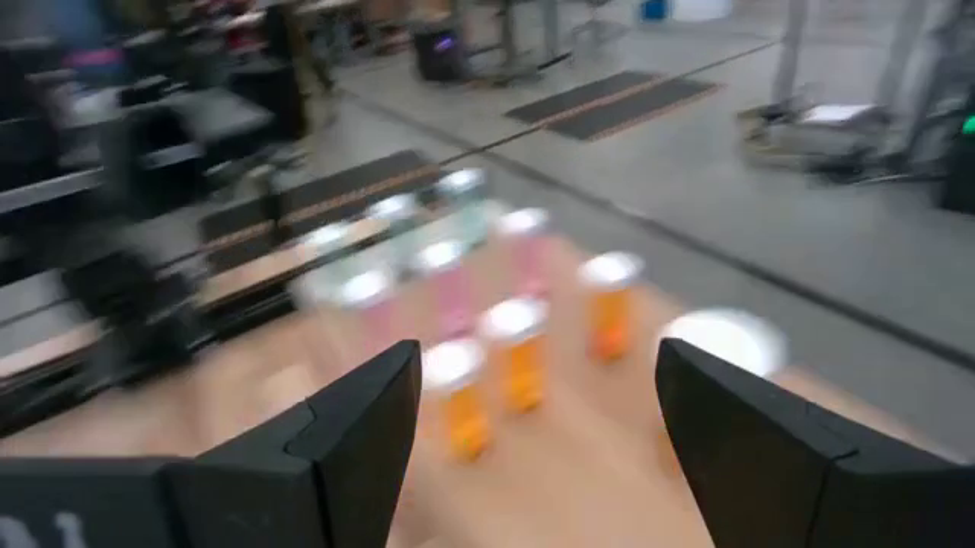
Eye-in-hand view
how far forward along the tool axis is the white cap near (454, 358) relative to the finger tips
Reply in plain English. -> I'd say 10.9 cm.
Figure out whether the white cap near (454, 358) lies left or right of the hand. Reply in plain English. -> I'd say left.
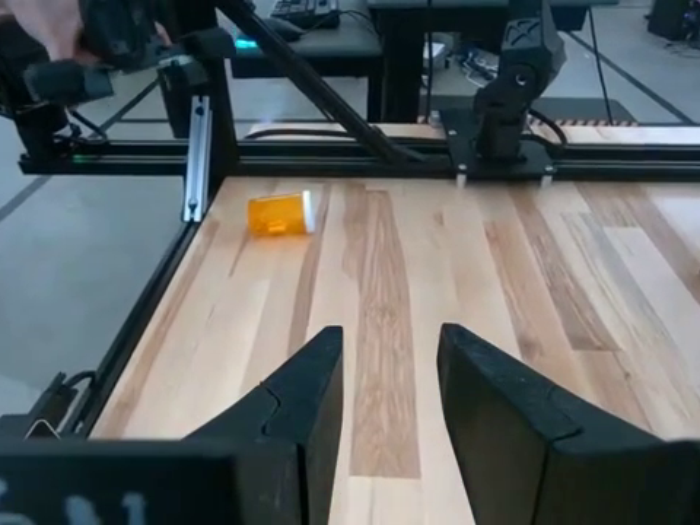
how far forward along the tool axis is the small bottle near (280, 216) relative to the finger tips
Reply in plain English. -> I'd say 39.7 cm.
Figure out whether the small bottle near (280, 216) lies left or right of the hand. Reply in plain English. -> I'd say left.
